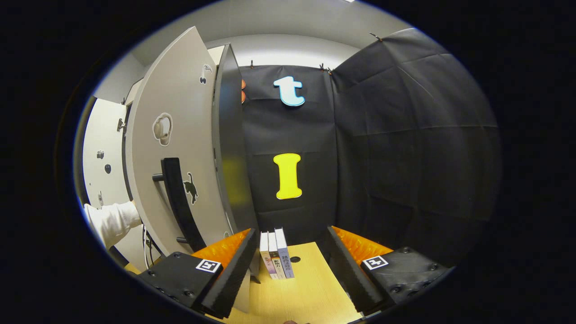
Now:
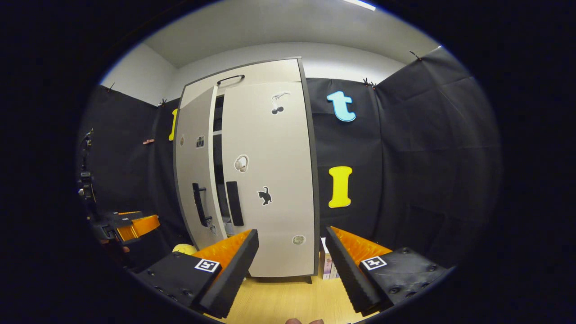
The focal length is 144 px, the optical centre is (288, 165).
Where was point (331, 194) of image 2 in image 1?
[278, 184]
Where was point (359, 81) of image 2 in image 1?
[314, 66]
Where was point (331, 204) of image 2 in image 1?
[279, 195]
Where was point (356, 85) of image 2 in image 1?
[310, 71]
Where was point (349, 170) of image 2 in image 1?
[297, 157]
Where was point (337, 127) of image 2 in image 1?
[283, 113]
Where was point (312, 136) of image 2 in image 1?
[216, 115]
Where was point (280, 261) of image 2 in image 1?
hidden
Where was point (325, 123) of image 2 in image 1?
[270, 108]
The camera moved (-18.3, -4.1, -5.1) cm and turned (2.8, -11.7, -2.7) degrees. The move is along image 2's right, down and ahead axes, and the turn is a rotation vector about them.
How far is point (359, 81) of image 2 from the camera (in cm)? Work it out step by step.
Same point in image 1: (314, 66)
Lens distortion: too large to triangulate
Depth ≈ 101.2 cm
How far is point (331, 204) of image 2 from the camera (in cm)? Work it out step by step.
Same point in image 1: (279, 195)
Lens distortion: too large to triangulate
Depth ≈ 96.0 cm
